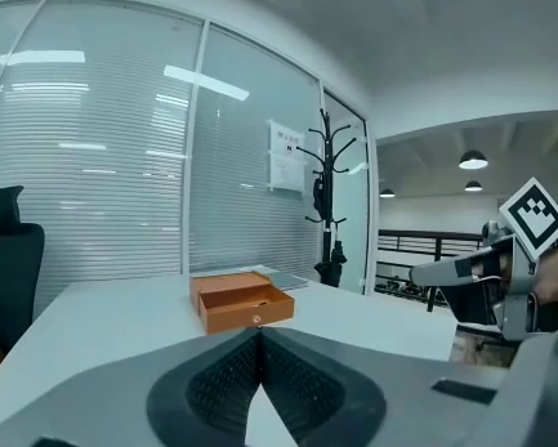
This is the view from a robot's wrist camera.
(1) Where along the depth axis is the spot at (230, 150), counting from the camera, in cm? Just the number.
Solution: 108.0
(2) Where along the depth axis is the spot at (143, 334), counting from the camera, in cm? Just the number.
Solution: 34.7
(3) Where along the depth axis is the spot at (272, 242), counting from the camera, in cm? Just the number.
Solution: 128.8
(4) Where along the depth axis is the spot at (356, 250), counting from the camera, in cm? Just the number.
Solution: 212.4
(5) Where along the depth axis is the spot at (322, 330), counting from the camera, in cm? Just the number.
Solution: 44.0
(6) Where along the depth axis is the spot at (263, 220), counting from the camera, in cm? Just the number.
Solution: 124.2
